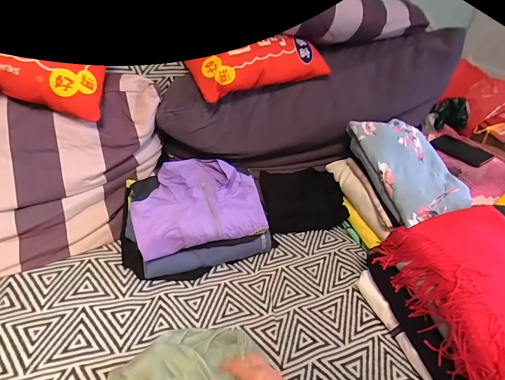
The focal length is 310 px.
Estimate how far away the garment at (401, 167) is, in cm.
74.5
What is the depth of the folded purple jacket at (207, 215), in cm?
72.6
